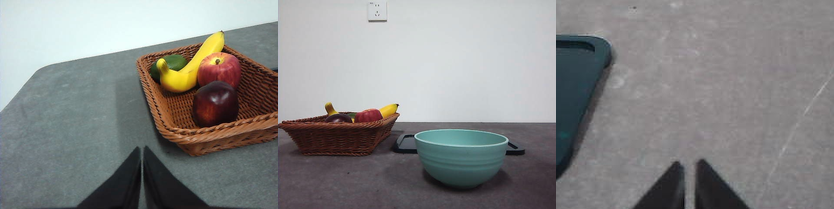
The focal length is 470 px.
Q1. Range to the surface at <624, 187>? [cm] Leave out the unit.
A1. 28.0

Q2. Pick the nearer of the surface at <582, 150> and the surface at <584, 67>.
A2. surface at <582, 150>

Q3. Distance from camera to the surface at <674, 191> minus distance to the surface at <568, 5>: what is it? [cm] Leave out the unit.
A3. -35.7

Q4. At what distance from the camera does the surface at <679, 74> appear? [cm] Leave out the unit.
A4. 37.0

